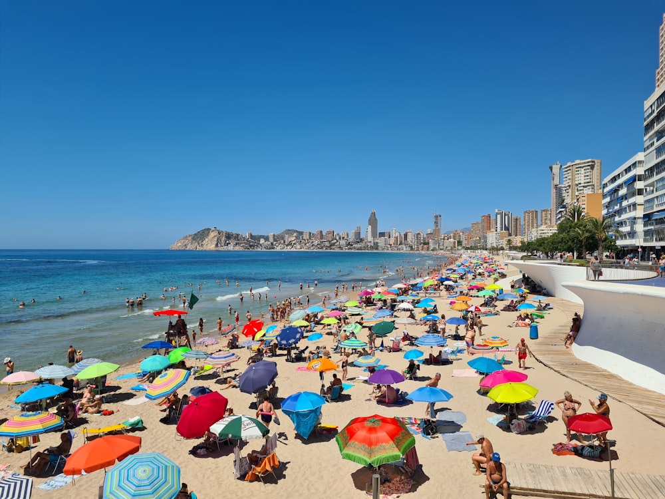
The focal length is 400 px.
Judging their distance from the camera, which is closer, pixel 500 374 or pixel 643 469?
pixel 643 469

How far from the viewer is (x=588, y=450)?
7773 mm

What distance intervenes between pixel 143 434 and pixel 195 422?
3.07m

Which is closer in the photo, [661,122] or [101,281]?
[661,122]

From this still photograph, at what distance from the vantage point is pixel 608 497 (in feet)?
20.2

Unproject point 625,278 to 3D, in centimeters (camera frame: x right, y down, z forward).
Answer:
(1216, 120, 1650)

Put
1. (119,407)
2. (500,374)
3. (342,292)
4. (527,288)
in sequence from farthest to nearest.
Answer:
(342,292), (527,288), (119,407), (500,374)

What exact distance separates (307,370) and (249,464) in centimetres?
730

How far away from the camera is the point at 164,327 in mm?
26047

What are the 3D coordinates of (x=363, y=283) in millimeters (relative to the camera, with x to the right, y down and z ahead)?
(4644, 5044, 59688)

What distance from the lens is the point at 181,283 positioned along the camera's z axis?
202 ft

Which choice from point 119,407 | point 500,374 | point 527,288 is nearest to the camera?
point 500,374

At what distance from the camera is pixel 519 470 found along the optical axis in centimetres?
716

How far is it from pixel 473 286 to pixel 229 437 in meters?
31.2

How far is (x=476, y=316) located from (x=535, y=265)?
10246mm

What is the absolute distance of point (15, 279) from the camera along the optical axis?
69.8 meters

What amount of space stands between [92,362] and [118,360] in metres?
5.87

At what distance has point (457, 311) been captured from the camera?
26.7m

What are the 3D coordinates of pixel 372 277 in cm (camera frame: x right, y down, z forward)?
(729, 508, 7319)

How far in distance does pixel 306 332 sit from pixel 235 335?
13.9 ft

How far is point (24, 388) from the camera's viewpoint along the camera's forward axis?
14500 mm

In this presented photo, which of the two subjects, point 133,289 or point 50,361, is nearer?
point 50,361

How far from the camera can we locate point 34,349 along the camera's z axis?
68.3ft
